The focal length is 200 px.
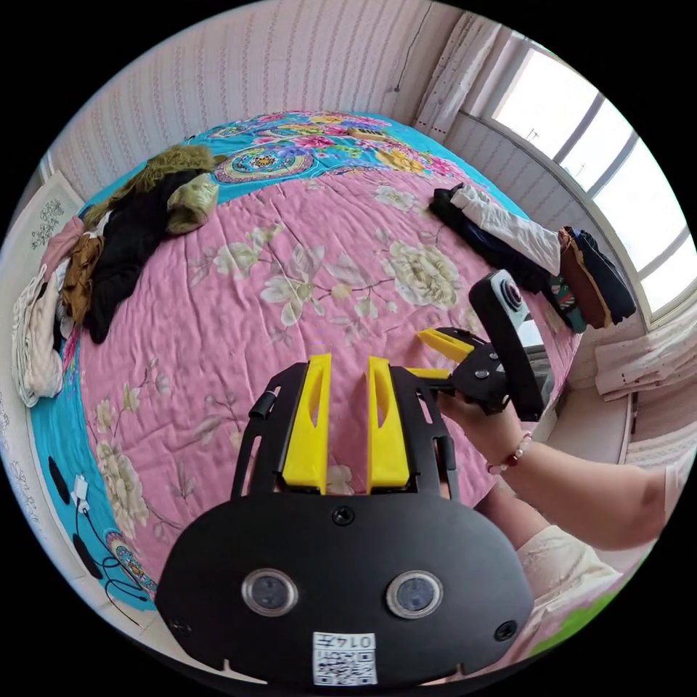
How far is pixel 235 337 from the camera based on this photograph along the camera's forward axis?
342mm

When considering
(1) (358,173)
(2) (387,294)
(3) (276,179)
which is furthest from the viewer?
(1) (358,173)

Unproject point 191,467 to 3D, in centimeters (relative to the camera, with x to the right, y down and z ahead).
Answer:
(-28.4, 20.0, 25.9)

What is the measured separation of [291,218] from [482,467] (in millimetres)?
760

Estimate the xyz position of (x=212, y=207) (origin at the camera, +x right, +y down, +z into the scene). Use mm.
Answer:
(-384, -404, 391)

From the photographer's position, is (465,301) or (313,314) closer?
(313,314)

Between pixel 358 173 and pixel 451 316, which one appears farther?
pixel 358 173

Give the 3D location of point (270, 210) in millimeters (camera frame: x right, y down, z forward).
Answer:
(-224, -394, 453)

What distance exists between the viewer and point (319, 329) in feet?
1.266

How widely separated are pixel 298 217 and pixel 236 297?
28.0cm

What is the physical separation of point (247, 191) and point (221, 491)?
78.2 cm

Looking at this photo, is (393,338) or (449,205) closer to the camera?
(393,338)

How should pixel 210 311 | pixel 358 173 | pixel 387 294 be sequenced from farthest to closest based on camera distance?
pixel 358 173
pixel 387 294
pixel 210 311

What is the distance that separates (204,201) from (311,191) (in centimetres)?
31.8

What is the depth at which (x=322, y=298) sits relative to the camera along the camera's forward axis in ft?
1.340

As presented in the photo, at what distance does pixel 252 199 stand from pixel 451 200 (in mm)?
638

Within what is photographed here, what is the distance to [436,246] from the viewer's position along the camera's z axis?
0.519m

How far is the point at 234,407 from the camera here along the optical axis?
307 millimetres

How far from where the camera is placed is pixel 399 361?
39.6cm

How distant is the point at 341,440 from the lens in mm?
323

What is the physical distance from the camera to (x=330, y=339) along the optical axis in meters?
0.385

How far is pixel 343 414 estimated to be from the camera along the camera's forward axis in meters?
0.339

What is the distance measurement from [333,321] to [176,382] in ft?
1.088
